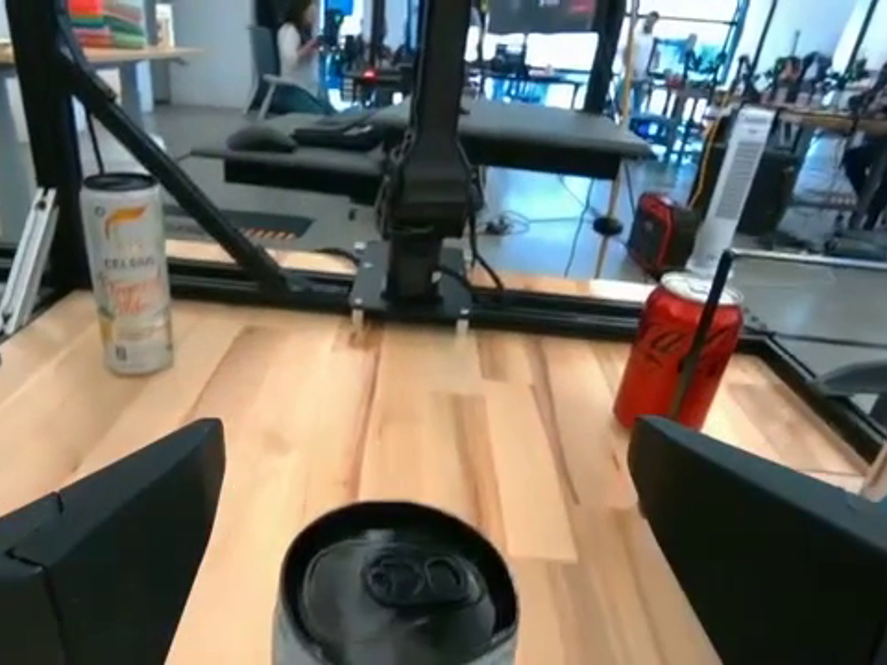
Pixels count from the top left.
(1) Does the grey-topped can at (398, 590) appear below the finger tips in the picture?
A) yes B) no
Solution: A
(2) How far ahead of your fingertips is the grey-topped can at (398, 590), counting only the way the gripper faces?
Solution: 0.4 inches
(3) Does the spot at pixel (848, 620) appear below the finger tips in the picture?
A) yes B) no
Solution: A
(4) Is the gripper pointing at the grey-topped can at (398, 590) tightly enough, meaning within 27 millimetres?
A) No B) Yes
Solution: A
